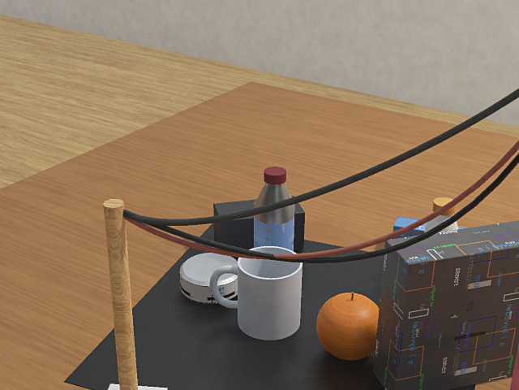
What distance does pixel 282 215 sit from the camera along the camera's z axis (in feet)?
3.282

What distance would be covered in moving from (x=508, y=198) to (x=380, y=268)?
1.160ft

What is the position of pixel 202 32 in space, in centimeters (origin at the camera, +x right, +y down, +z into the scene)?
(-33.5, -94.8, 439.3)

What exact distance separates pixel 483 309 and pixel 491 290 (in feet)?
0.081

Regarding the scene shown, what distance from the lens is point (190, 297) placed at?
1.005 metres

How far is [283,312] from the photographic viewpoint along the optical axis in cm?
92.0

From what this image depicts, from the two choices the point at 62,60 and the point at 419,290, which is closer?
the point at 419,290

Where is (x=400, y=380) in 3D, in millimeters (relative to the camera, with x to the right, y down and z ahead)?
(154, 203, 822)

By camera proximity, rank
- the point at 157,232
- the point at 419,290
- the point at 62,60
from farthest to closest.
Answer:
the point at 62,60 > the point at 419,290 > the point at 157,232

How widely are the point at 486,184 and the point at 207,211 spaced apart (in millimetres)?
512

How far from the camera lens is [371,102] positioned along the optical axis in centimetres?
374.2

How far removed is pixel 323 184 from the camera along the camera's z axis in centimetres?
135.7

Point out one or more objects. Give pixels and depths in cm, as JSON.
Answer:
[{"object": "mug", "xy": [264, 296], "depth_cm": 90.6}]

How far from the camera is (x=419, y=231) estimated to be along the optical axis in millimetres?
1109

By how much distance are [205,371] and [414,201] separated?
1.868 ft

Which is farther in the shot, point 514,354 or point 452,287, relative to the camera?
point 514,354

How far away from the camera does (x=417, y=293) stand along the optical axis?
2.548ft

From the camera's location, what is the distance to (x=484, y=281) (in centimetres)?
79.8
